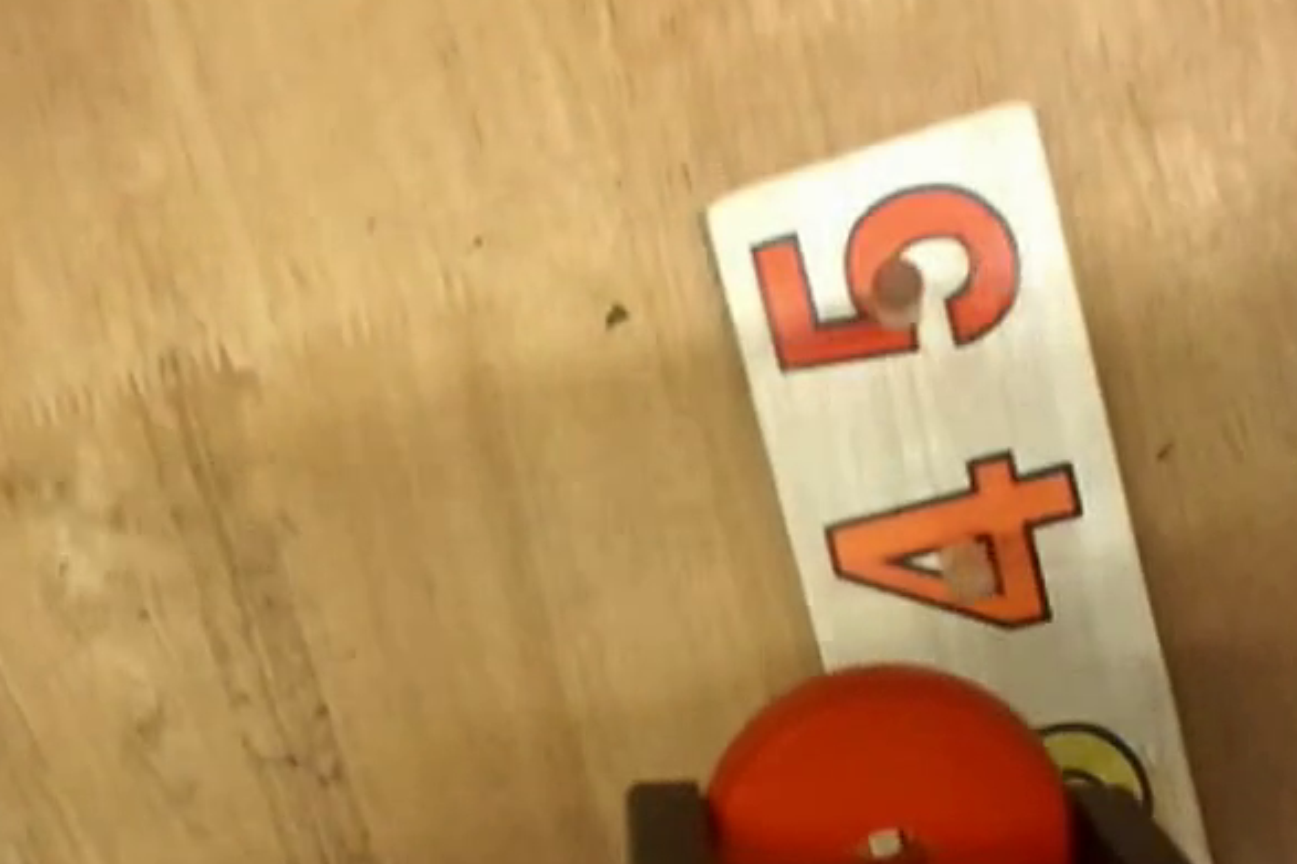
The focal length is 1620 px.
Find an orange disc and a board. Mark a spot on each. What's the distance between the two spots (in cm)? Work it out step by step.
Orange disc: at (884, 794), depth ~ 16.5 cm
Board: at (895, 275), depth ~ 27.1 cm
Offset across the image ~ 8.2 cm
Depth offset = 27.1 - 16.5 = 10.6 cm
Distance = sqrt(offset across the image**2 + depth offset**2) = sqrt(8.2**2 + 10.6**2) = 13.4 cm
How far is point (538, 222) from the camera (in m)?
0.284
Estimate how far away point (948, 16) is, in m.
0.264
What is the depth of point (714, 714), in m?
0.292
